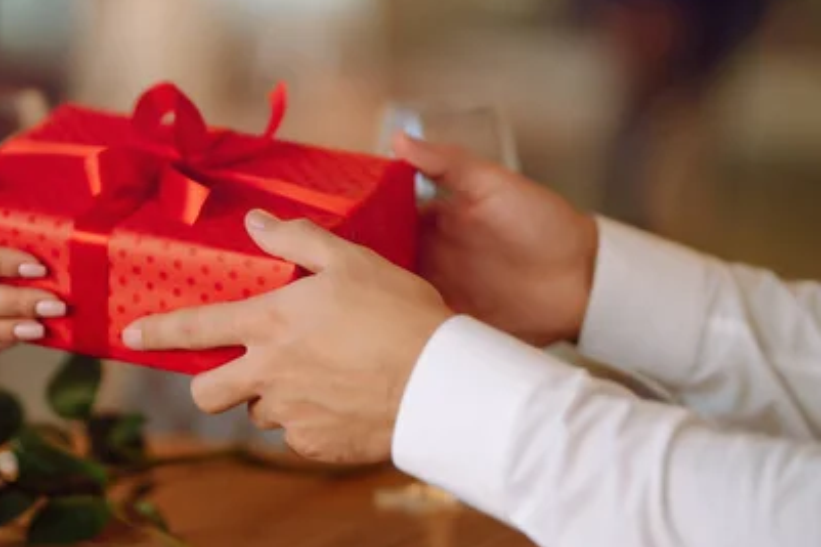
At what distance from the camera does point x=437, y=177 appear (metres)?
Approx. 1.385 m.
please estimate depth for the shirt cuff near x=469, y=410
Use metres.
Approx. 1.120 m.
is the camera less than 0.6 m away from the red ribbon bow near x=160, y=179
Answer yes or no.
No.
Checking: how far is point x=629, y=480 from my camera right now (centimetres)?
Approx. 109.3 cm.
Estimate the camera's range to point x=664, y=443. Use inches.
Approx. 43.1 in.
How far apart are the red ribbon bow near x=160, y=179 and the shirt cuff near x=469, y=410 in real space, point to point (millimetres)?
Approx. 233 mm.
